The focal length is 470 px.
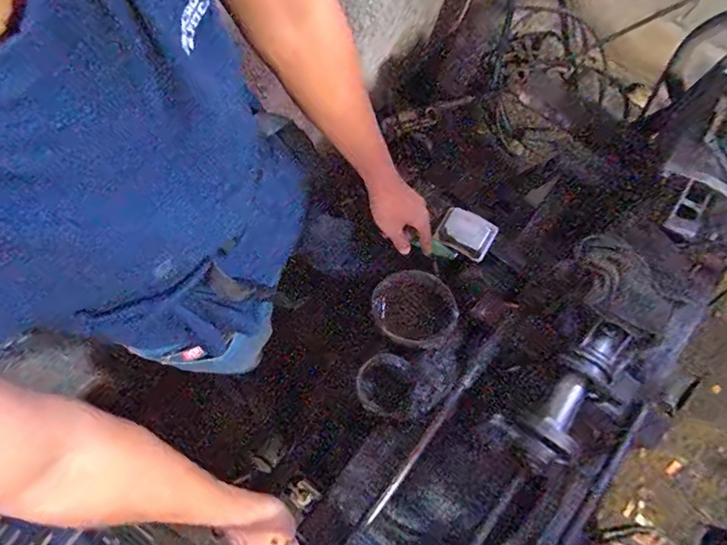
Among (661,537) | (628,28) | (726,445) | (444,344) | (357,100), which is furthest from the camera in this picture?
(628,28)

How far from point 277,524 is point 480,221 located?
528 mm

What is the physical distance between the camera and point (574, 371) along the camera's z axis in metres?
0.59

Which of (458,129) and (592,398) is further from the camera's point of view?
(458,129)

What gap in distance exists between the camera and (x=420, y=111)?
1.47m

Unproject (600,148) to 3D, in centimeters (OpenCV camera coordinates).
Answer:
(44.0, -23.1, 89.2)

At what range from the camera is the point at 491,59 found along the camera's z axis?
4.853 ft

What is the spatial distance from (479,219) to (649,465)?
98.9 cm

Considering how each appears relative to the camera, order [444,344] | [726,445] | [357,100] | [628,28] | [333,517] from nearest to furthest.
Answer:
[357,100], [333,517], [444,344], [726,445], [628,28]

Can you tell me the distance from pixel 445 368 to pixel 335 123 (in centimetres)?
36.1

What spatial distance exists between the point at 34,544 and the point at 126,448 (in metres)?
0.75

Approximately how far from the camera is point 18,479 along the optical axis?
0.30m

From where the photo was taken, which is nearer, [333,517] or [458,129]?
[333,517]

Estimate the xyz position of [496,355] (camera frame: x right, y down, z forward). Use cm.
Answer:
(17.9, 11.2, 64.4)

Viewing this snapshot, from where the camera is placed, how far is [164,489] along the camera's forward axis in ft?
1.30

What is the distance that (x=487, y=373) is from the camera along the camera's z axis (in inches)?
24.84

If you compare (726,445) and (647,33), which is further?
(647,33)

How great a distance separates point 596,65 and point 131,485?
70.50 inches

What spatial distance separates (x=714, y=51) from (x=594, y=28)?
2.716 ft

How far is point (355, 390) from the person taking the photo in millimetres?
671

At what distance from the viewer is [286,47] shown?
386mm

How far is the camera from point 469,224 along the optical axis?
76.8 cm

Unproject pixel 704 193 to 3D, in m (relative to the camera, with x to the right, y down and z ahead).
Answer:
(0.460, -0.106, 0.655)
